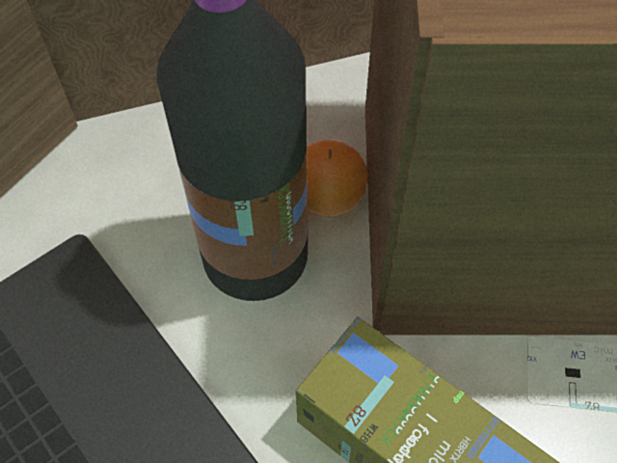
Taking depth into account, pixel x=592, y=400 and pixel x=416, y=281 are 0.178 m apart.
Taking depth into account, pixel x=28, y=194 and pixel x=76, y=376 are 0.182 m apart.
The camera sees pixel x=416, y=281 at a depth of 0.580 m.
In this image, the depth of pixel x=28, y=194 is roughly 0.731 m.
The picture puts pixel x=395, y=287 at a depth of 0.590 m.
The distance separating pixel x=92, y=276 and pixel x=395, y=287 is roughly 0.251 m.
